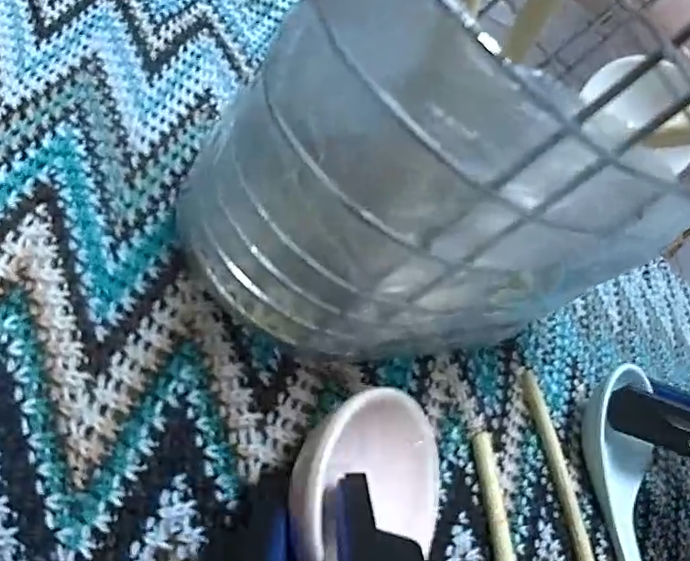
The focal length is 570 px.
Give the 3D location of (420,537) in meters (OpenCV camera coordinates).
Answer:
(0.020, 0.065, 0.132)

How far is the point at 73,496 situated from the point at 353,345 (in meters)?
0.07

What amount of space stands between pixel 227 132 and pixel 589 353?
0.628ft

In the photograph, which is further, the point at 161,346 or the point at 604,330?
the point at 604,330

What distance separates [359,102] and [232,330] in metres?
0.07

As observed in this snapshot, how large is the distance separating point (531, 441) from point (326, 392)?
85mm

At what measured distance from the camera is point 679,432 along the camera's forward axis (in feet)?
0.57

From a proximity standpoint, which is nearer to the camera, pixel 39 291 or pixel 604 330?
pixel 39 291

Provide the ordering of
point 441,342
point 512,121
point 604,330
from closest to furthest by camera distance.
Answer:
point 512,121
point 441,342
point 604,330

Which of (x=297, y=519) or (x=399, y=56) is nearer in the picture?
(x=399, y=56)

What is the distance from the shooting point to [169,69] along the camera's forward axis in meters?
0.18

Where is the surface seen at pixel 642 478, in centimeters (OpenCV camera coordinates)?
(13.5, 8.4, 21.6)

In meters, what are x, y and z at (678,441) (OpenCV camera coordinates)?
(0.123, 0.055, 0.173)

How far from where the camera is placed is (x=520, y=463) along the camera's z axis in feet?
0.57

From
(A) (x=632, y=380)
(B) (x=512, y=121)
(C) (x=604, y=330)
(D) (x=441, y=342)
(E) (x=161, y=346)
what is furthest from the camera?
(C) (x=604, y=330)

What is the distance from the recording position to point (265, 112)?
11.0cm

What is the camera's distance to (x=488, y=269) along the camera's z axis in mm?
116

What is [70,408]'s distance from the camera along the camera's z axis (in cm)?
10.4

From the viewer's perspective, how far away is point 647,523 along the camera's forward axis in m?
0.20

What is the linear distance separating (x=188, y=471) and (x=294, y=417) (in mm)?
32

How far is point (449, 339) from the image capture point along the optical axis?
0.505ft

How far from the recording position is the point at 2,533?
0.08 metres

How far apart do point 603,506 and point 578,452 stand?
0.078 ft
